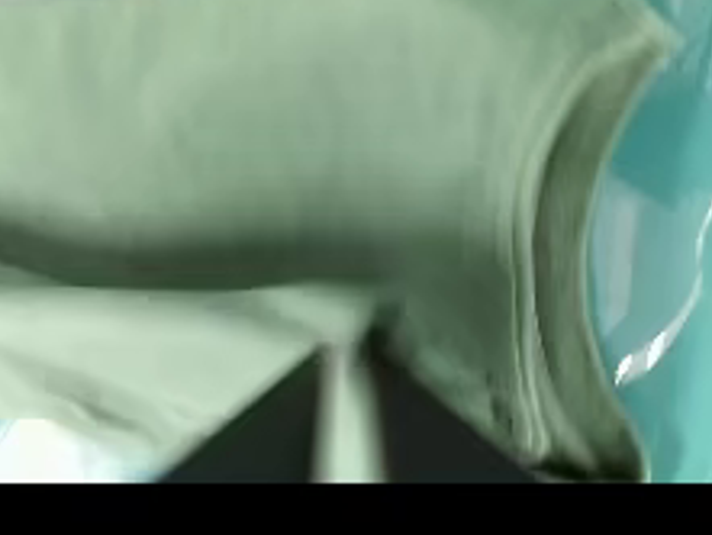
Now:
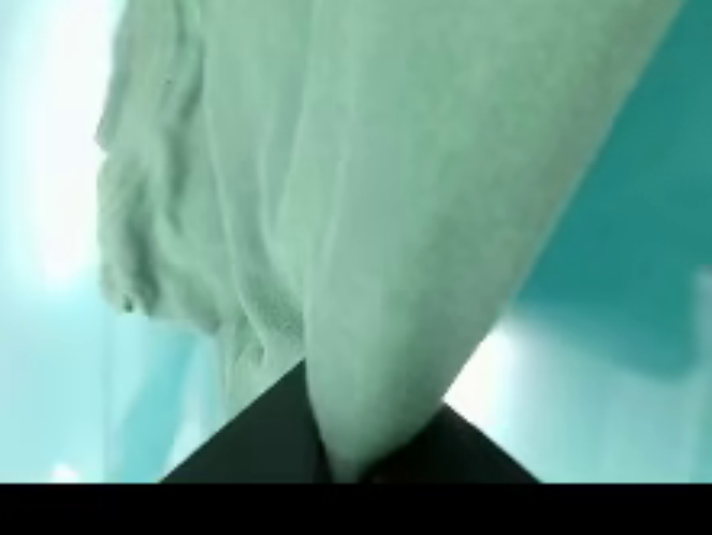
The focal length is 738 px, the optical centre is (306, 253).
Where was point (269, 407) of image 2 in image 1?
on the gripper
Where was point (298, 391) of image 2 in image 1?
on the gripper
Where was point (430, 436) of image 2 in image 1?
on the gripper
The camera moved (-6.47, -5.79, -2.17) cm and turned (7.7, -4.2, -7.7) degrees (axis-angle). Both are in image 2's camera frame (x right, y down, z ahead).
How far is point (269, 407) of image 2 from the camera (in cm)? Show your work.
In image 1: it moves with the camera, so can't triangulate
Depth by eye ≈ 12.9 cm
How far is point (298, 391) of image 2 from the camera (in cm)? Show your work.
In image 1: it moves with the camera, so can't triangulate
Depth by eye ≈ 13.8 cm
